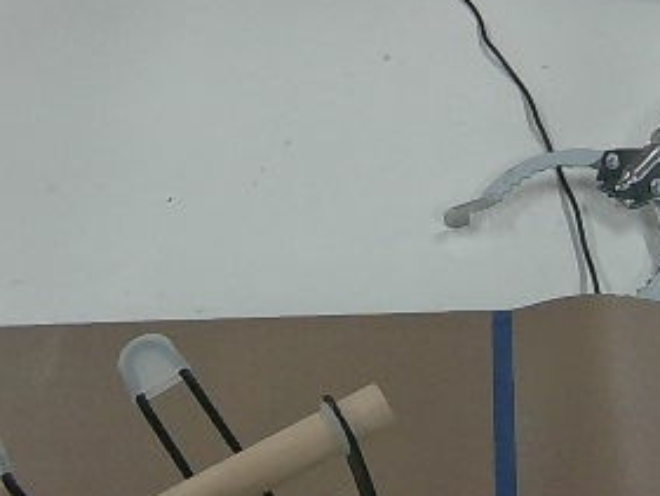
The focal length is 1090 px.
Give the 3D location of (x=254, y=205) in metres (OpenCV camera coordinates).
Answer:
(-0.052, -0.030, 0.763)

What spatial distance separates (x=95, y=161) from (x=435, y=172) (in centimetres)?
25.3

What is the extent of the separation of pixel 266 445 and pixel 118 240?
0.465 metres

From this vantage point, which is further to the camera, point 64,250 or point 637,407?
point 64,250

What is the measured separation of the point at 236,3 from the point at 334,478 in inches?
20.30

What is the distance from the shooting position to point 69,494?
52.6 centimetres

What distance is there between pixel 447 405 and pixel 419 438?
2.1cm

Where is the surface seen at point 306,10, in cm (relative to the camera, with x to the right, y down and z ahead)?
(-1.9, -19.5, 89.0)

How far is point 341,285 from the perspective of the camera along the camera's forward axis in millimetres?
706

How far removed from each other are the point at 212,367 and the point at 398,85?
13.18 inches

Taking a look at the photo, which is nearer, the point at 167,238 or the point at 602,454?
the point at 602,454

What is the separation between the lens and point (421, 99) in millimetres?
803

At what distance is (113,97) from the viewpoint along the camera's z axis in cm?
85.9

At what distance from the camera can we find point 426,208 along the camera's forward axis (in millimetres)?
736

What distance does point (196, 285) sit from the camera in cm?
72.6

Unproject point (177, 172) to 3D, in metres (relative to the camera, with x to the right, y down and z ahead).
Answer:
(-0.109, -0.054, 0.795)

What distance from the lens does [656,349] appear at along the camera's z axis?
0.518m

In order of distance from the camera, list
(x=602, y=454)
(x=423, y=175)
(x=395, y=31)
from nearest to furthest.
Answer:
(x=602, y=454) < (x=423, y=175) < (x=395, y=31)

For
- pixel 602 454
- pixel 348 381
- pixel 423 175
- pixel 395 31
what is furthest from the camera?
pixel 395 31

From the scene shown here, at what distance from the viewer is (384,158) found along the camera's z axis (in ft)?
2.528

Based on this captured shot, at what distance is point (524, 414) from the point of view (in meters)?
0.509

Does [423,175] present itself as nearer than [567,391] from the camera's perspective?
No

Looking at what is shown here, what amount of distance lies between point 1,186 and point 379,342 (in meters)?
0.386
